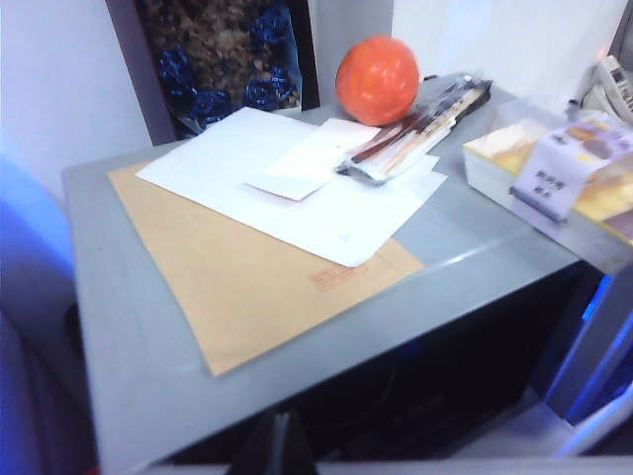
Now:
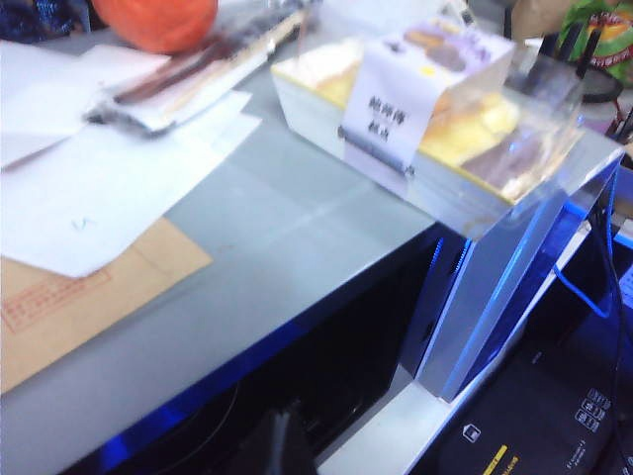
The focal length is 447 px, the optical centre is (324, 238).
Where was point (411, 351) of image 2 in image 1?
[543, 370]
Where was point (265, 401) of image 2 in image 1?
[413, 391]
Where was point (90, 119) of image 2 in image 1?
[337, 171]
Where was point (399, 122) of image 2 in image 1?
[558, 188]
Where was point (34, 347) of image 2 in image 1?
[334, 300]
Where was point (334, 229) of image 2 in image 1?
[504, 256]
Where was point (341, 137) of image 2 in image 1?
[511, 194]
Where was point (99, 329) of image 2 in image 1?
[366, 295]
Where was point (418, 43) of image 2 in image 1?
[577, 137]
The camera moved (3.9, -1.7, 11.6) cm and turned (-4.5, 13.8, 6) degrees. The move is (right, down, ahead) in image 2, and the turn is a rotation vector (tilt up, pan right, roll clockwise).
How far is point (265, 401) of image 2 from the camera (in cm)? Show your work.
In image 1: (413, 391)
Lens distortion: small
With the camera's turn undone = (413, 391) rotated by (4.5, -13.8, -6) degrees = (317, 346)
Shift in y = 346 - 401 = -55 px
Pixels from centre = 346 - 238 = 108 px
Depth = (focal length · move down - pixels from centre · move ahead) / shift = (447 · (-1.7) - 108 · 11.6) / (-55) = (-759.9 - 1252.8) / (-55) = -2012.7 / (-55) = 36.6 cm
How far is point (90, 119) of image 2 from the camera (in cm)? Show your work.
In image 1: (337, 171)
Lens distortion: small
With the camera's turn undone = (337, 171) rotated by (4.5, -13.8, -6) degrees = (218, 137)
Shift in x = 218 - 90 = 128 px
Pixels from centre = 218 - 324 = -106 px
Depth = (focal length · move right - pixels from centre · move ahead) / shift = (447 · 3.9 - (-106) · 11.6) / 128 = (1743.3 - (-1229.6)) / 128 = 2972.9 / 128 = 23.2 cm
